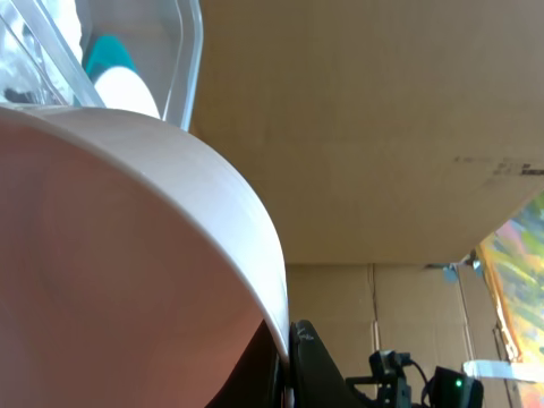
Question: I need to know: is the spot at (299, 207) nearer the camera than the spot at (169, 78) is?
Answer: no

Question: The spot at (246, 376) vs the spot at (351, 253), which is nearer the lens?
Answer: That's the spot at (246, 376).

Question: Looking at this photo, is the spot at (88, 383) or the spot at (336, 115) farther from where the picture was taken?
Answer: Looks like the spot at (336, 115).

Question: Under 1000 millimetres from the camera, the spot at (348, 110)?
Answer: yes

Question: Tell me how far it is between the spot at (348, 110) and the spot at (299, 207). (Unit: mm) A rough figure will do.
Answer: roughly 353 millimetres

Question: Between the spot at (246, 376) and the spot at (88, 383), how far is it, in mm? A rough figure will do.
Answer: About 91 millimetres.

